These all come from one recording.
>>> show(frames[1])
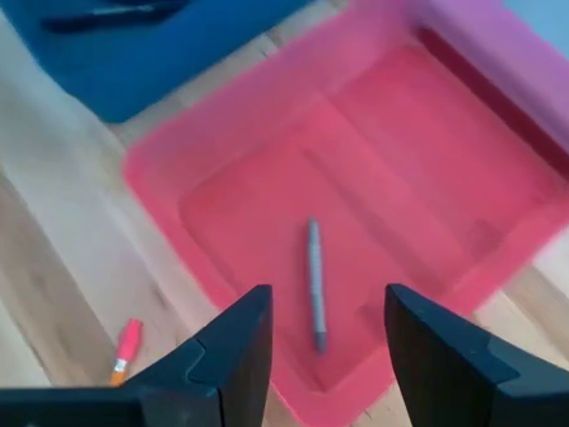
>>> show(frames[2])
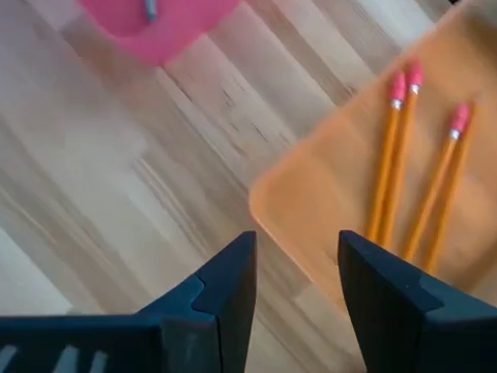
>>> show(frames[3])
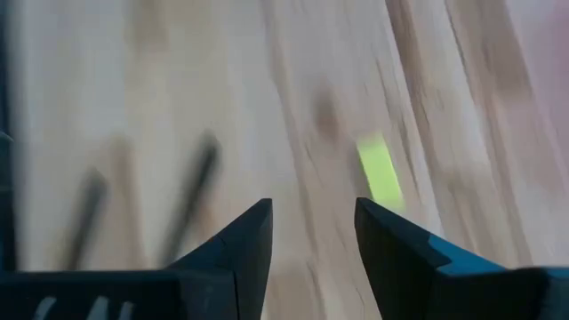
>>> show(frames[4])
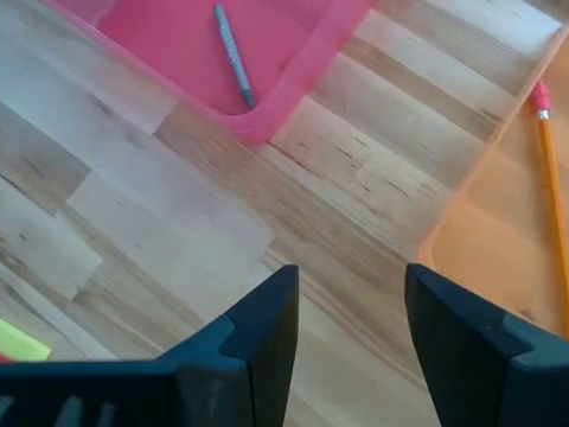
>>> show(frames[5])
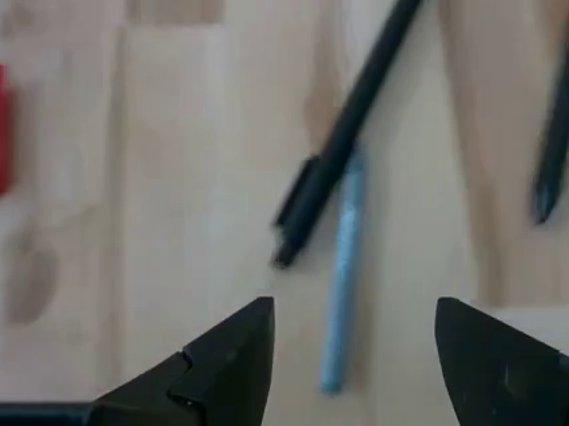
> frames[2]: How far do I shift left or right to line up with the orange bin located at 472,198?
Right by 6.6 in.
